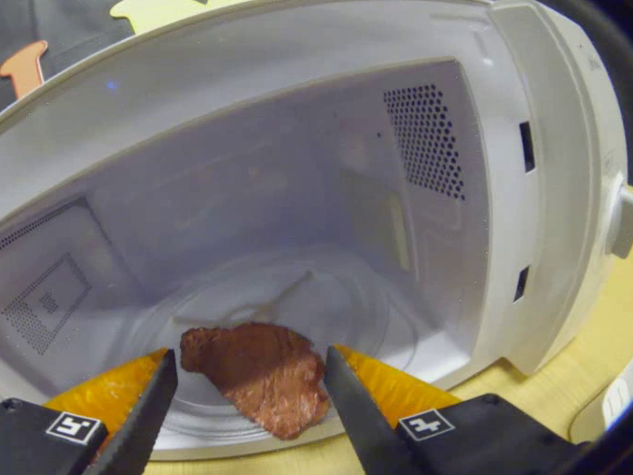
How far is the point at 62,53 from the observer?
1.003 ft

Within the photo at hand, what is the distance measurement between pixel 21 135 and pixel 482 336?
0.760 feet

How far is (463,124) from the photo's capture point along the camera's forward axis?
0.104 meters

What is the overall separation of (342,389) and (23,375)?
0.187 m

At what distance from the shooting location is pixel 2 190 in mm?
46

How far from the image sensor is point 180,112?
0.058 metres

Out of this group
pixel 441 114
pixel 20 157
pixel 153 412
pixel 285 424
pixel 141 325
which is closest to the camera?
pixel 20 157

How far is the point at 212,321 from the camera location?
0.257 meters

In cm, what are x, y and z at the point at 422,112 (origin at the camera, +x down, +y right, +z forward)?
(-6.5, 5.4, 12.4)

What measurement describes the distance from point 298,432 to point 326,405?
0.087 ft

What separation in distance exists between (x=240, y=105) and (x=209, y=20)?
2.7 centimetres

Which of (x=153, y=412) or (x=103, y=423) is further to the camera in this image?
(x=153, y=412)

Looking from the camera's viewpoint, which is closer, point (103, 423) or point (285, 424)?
point (103, 423)

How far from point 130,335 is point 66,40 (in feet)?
2.110

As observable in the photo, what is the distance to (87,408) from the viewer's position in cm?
6.3

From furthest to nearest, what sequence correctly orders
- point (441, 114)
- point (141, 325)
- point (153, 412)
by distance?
point (141, 325), point (441, 114), point (153, 412)

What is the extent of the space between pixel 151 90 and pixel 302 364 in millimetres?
191

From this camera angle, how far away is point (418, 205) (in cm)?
17.0

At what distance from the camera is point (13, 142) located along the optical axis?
0.042 m

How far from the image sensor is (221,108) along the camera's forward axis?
0.060m

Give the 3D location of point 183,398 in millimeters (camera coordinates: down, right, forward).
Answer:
(142, -92, 179)

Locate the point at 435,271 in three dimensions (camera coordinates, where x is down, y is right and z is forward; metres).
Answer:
(0.023, 0.077, 0.178)

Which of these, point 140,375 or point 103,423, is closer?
point 103,423
